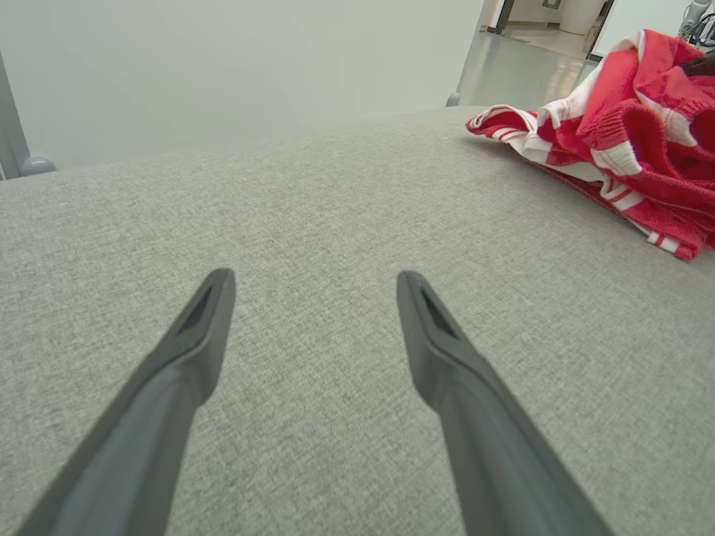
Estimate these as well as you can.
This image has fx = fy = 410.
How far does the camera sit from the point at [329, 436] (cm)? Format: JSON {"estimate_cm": 13.0}
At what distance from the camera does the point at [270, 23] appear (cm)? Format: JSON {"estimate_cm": 60.0}
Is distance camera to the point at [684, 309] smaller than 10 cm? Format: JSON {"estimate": false}
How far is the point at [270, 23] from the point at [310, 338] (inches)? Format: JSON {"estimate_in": 24.0}
